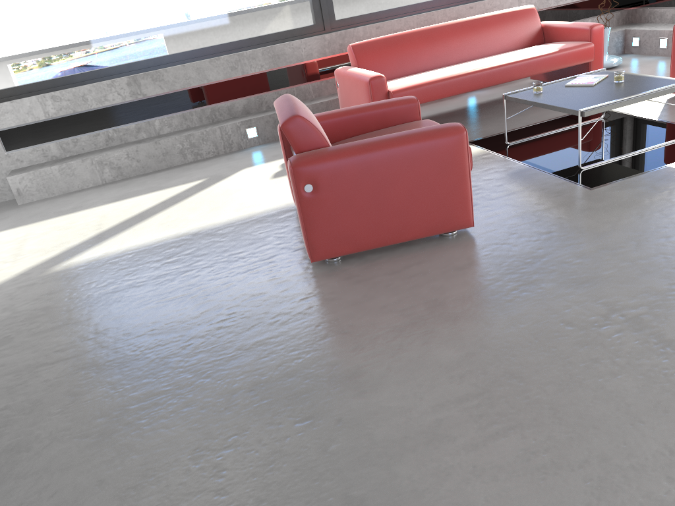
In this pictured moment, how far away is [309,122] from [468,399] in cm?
182

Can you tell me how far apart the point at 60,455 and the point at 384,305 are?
159 centimetres

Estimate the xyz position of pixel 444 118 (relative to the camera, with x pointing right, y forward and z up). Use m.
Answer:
(1.13, 6.17, 1.42)

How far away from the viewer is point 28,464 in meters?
2.35

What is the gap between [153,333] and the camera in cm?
313

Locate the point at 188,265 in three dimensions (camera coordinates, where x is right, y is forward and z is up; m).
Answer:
(-0.98, 3.87, -0.08)

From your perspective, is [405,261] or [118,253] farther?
[118,253]

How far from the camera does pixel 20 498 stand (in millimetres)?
2186

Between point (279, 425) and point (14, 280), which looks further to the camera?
point (14, 280)

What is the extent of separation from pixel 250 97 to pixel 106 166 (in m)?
1.74

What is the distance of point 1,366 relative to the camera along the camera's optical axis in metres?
3.09

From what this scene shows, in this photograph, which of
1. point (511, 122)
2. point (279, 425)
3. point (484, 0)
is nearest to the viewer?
point (279, 425)

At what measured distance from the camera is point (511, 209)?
3.79 meters

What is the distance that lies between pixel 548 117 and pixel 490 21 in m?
1.52

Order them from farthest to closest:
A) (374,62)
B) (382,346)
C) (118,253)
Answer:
(374,62) > (118,253) > (382,346)

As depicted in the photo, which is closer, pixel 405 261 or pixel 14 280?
pixel 405 261

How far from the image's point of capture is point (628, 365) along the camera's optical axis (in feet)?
7.46

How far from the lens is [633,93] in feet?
13.8

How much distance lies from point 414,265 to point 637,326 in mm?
1208

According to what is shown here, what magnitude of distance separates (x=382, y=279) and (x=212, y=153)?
3.76m

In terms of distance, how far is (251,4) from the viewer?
6.42 metres

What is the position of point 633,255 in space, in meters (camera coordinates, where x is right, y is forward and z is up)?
(1.52, 3.01, -0.02)

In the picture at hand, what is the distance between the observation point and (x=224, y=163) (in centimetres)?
608
